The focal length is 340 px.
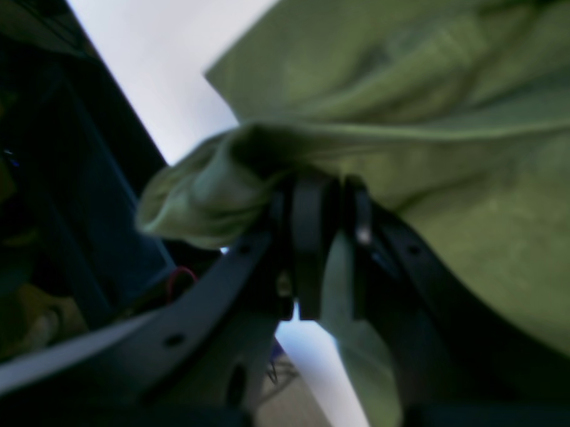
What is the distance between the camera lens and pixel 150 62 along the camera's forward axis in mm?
204

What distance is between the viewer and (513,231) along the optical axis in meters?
0.126

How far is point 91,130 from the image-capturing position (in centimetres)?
64.0

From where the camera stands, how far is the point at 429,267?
0.072 m

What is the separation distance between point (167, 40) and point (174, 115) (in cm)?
4.1

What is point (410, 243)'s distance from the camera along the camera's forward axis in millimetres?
82

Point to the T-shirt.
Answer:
[493, 211]

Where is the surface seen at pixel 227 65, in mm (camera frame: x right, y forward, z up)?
(-29, 184, 77)

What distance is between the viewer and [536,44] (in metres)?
0.128

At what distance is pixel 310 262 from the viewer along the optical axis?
91 millimetres

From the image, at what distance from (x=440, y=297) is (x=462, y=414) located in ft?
0.102

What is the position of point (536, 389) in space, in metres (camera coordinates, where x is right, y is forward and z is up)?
(0.035, 0.043, -0.025)

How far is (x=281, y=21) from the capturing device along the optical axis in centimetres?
17.1

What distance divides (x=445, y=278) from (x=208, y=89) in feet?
0.534

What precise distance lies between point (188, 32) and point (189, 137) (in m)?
0.056

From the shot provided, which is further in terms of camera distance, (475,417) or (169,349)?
(169,349)
